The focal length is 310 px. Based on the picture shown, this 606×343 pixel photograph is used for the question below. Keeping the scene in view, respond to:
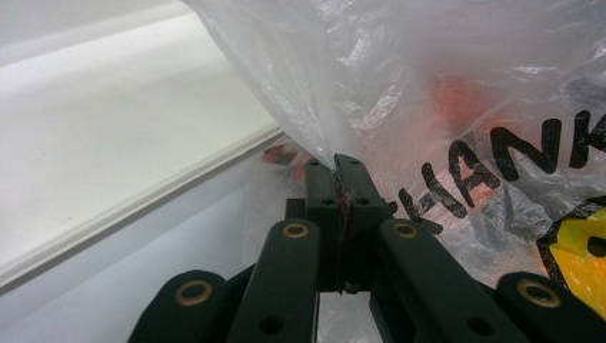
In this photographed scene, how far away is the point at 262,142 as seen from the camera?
22.6 centimetres

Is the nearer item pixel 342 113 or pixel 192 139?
pixel 342 113

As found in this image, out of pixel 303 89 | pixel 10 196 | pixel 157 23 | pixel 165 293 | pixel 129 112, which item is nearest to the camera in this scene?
pixel 165 293

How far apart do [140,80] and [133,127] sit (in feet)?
0.160

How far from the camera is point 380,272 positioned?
7.9 cm

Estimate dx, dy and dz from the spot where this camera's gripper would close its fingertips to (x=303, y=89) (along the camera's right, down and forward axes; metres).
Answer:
(-0.009, -0.044, 0.025)

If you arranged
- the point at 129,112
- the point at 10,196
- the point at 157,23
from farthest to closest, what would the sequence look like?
1. the point at 157,23
2. the point at 129,112
3. the point at 10,196

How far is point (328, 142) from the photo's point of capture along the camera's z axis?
0.435 feet

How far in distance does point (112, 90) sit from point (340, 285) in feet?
0.770

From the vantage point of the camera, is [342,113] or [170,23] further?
[170,23]

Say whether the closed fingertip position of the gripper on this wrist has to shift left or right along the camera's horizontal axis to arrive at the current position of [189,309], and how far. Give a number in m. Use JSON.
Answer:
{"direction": "left", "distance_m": 0.029}

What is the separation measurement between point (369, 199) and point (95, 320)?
0.155m

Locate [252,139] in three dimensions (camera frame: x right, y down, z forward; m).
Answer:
(-0.037, -0.024, 0.226)

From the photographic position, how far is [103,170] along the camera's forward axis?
198 mm

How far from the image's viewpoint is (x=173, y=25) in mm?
287

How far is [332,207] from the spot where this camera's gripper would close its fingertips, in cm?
3.1

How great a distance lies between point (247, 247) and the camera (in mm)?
183

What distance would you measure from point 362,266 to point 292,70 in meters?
0.093

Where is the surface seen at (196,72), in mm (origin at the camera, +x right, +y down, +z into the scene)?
(-89, -83, 257)

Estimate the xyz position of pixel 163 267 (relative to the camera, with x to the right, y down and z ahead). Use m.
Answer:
(-0.078, 0.053, 0.172)

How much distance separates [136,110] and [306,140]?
158 mm

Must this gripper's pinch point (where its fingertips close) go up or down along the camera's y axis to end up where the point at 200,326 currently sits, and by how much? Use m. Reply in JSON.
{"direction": "down", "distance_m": 0.018}

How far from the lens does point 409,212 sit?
0.529ft

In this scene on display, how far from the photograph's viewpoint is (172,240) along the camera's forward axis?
0.180 meters

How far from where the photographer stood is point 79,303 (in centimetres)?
15.7

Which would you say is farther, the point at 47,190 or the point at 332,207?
the point at 47,190
